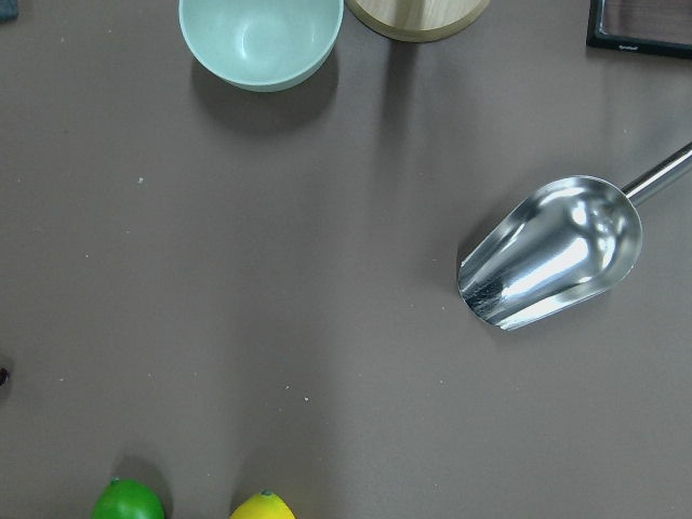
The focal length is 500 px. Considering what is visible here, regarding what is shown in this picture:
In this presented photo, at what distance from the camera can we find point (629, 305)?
17.05 inches

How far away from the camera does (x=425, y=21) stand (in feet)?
1.459

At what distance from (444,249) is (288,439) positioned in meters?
0.216

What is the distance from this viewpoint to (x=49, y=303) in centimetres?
45.3

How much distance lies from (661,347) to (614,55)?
0.262 m

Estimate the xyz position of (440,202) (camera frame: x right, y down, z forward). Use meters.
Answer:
(0.083, -0.049, 0.446)

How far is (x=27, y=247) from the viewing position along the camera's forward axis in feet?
1.500

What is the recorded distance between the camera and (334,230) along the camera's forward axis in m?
0.448

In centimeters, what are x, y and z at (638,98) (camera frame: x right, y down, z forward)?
(26.0, -14.2, 44.6)

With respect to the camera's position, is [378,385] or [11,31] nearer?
[378,385]

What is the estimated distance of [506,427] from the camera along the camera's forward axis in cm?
42.9

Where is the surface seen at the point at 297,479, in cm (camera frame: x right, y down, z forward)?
(-4.3, 19.2, 43.3)

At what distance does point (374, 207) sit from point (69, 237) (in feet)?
0.917

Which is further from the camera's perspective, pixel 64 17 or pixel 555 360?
pixel 64 17

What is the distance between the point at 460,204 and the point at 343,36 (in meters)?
0.189

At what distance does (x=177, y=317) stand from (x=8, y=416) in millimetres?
177

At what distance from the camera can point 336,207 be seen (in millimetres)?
449

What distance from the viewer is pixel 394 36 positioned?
1.489ft

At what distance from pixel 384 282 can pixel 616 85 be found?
27.3 centimetres

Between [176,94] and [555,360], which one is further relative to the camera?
[176,94]

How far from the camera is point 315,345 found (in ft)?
1.446
